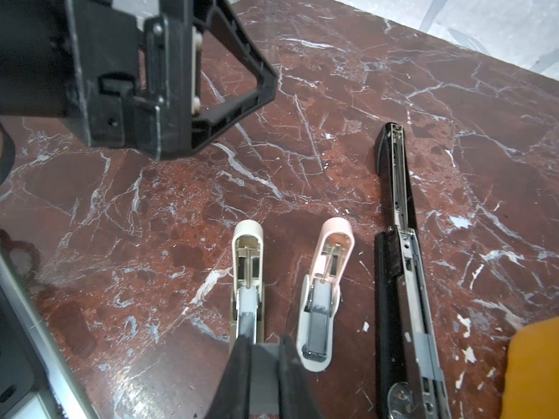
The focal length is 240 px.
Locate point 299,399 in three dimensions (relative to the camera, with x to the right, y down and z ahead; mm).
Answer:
(5, 47, 63)

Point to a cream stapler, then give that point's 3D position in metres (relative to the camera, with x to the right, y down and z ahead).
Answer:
(248, 254), at (-0.025, 0.032, 0.178)

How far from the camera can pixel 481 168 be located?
0.31 meters

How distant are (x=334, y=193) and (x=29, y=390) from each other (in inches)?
11.94

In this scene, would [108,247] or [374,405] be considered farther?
[108,247]

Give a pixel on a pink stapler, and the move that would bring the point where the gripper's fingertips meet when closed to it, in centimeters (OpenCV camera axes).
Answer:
[328,276], offset (4.8, 0.1, 10.5)

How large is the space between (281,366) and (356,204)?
0.720 feet

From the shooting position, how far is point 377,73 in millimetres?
407

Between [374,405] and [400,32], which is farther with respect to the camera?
[400,32]

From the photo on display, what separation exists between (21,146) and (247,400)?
39.9 cm

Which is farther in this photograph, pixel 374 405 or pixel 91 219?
pixel 91 219

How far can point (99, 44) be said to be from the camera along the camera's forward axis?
0.257 feet

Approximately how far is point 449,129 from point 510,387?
0.28 meters

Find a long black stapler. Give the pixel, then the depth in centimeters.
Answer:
(403, 232), 22.7 centimeters

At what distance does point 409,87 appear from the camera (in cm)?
39.1

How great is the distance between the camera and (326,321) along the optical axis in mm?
190

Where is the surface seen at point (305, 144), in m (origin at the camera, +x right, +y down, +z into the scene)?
(0.033, -0.079, 0.312)

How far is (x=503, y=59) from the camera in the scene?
47.7cm

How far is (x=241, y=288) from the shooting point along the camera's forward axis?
7.55 inches

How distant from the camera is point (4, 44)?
0.07m
